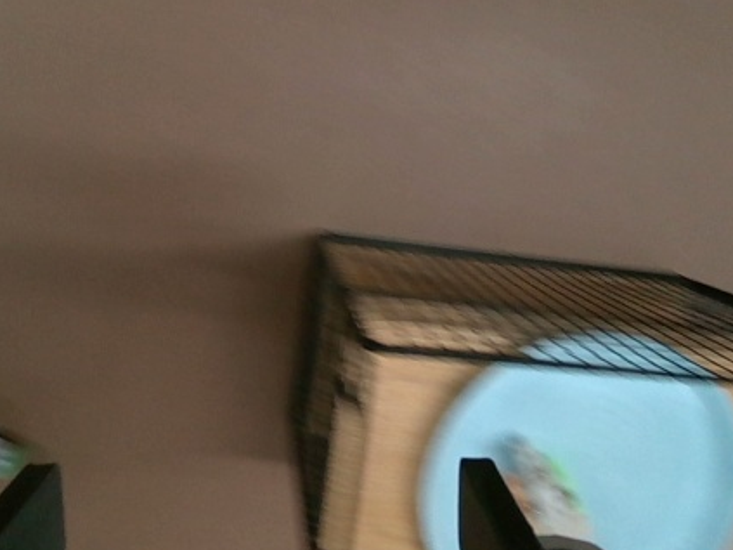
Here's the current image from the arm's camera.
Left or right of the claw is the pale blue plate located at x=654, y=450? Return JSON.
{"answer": "right"}

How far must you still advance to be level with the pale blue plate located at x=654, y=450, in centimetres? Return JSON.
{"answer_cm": 21}

